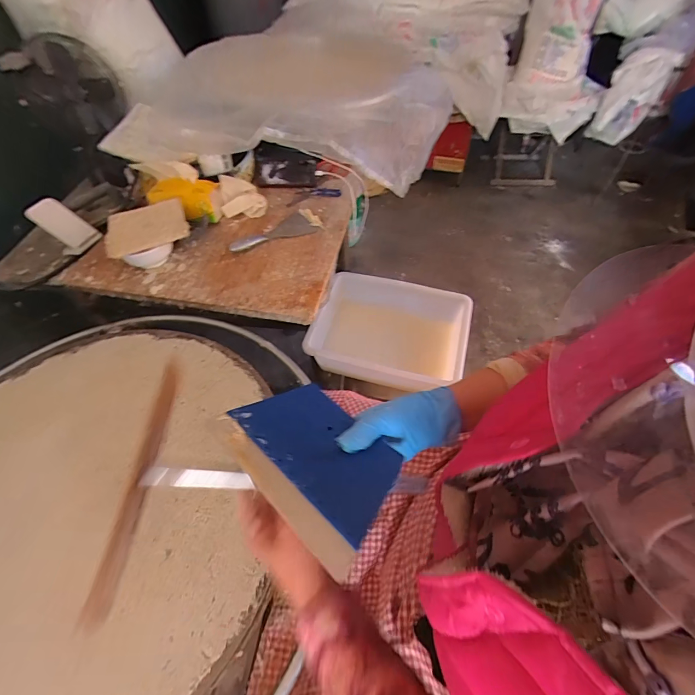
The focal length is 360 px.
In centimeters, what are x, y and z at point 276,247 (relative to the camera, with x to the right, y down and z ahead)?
(-16.5, -23.2, 84.4)

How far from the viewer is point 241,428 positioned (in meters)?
0.368

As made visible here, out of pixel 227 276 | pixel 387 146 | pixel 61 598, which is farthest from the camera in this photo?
pixel 387 146

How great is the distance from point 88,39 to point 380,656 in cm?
148.2

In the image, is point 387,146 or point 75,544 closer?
point 75,544

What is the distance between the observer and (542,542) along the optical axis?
0.208 meters

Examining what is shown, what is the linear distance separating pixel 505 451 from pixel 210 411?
482 mm

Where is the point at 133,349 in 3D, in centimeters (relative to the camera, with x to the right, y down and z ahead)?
(-38.6, 0.3, 65.6)

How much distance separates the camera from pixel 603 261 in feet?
4.894

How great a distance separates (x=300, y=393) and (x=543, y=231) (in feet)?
5.338

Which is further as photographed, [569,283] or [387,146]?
[569,283]

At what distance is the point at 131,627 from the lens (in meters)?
0.416

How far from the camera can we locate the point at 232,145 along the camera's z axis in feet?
2.871

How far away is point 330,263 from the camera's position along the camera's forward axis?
80.8 centimetres

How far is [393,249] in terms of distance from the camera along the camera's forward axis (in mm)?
1699

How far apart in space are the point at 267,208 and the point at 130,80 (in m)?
0.580

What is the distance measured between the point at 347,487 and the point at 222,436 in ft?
0.437

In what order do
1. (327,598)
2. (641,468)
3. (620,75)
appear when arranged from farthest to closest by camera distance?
(620,75)
(327,598)
(641,468)

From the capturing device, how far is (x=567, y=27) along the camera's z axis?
4.075 feet

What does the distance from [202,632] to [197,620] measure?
0.043 feet

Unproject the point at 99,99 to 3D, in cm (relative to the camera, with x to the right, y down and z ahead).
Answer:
(-68.6, -68.4, 100.8)

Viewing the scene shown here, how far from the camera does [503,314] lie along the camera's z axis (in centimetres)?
140.8

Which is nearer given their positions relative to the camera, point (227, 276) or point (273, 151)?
point (227, 276)
